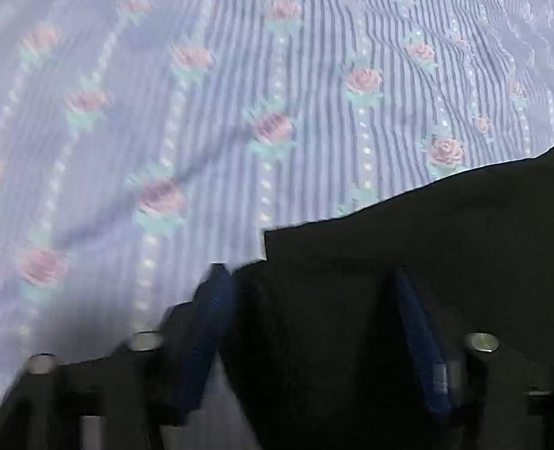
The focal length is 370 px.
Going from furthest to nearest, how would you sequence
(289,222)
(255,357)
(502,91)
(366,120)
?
(502,91) > (366,120) > (289,222) > (255,357)

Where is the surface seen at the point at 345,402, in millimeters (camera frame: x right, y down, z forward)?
(25, 70, 131)

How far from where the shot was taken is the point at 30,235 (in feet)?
0.459

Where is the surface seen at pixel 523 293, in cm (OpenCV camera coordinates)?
(12.8, 4.1, 16.2)

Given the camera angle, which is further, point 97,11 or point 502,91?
point 502,91

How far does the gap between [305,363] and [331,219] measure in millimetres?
61

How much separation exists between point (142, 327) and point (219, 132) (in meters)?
0.098

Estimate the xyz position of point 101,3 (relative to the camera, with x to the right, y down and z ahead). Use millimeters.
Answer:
(-118, -136, 186)

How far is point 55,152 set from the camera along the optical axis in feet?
0.504

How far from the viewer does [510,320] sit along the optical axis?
156mm

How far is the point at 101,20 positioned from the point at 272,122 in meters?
0.128

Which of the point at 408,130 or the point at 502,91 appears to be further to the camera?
the point at 502,91

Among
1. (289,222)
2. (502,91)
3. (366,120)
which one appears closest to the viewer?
(289,222)

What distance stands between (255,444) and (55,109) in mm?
182

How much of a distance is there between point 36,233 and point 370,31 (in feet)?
0.770

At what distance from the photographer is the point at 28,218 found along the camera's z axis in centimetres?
14.2

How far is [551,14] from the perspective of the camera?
0.339 m

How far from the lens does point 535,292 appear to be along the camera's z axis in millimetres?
164

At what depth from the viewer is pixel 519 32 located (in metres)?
0.287

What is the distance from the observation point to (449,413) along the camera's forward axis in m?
0.068

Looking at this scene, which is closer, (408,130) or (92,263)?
(92,263)

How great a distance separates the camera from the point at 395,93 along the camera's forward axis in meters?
0.205

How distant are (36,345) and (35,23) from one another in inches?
7.39
